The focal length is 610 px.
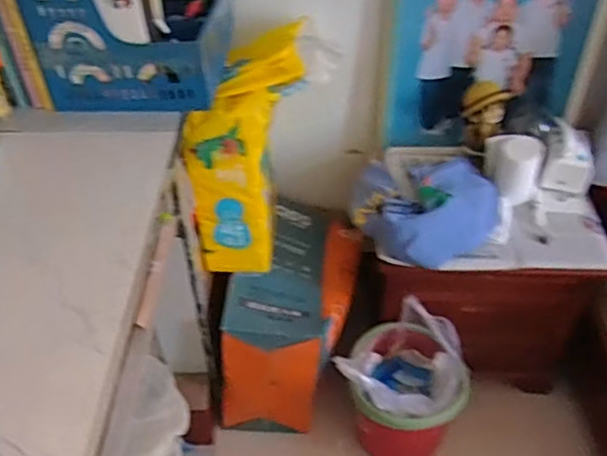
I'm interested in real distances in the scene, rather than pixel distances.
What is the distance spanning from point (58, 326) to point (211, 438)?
82.6 centimetres

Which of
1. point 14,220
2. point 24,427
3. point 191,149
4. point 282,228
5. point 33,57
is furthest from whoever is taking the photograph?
point 282,228

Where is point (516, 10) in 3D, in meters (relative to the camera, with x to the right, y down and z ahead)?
(0.430, -0.439, 1.236)

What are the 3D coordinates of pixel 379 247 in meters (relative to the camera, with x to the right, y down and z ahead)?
(0.152, 0.039, 1.229)

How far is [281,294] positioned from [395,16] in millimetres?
627

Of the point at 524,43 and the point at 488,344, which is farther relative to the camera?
the point at 488,344

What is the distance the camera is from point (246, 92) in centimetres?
112.1

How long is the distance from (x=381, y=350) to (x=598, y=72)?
0.746 meters

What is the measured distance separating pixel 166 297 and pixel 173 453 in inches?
13.16

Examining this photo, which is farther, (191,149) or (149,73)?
(191,149)

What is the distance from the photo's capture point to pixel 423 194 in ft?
3.979

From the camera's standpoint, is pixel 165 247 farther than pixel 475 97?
No

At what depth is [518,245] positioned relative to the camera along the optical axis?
4.021ft

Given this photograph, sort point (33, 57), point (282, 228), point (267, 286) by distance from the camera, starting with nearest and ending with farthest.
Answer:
point (33, 57)
point (267, 286)
point (282, 228)

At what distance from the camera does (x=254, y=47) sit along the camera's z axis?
123.5cm

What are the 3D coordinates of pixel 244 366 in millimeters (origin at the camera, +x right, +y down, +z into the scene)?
(-126, 294, 1298)

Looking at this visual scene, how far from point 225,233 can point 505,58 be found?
69.9cm

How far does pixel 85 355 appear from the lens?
66.2cm

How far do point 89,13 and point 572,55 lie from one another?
96.2 cm

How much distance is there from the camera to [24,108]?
1028 millimetres

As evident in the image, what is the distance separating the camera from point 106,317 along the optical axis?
0.703m

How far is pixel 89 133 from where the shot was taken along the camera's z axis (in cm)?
96.7

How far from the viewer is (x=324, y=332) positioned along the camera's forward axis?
124.3 cm
